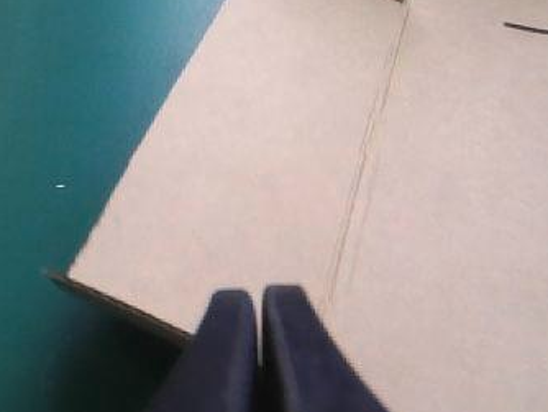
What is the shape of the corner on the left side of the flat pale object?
Pointed, with straight edges

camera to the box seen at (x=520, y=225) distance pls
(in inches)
13.3 inches

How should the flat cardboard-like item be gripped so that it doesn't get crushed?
Gently, by its edge

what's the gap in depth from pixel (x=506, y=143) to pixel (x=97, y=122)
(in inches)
2.3 inches

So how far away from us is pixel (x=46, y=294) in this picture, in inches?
13.5 inches

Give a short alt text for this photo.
Dark gripper over pale cardboard on a teal surface

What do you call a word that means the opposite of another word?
An antonym

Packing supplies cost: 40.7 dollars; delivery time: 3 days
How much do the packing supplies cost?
40.7 dollars

